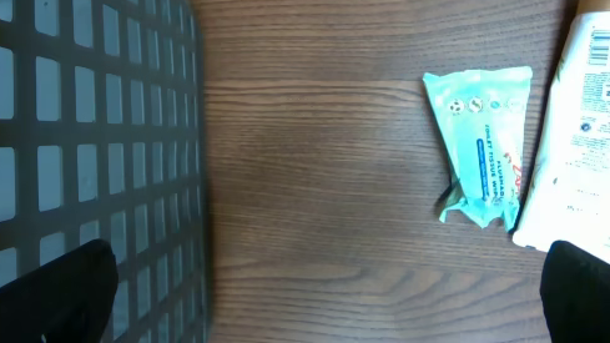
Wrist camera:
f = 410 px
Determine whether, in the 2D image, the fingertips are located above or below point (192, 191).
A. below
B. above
A
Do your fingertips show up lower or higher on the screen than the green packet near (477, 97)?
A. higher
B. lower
B
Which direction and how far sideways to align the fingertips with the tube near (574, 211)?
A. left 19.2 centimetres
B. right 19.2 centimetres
B
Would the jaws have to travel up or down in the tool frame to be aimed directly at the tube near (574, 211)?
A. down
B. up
A
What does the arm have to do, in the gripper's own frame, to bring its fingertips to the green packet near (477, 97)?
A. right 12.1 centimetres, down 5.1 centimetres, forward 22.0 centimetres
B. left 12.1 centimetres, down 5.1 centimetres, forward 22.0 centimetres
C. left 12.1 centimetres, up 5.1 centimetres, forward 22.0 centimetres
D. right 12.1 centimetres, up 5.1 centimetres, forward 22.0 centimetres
A
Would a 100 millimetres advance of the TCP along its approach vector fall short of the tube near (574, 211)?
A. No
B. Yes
B
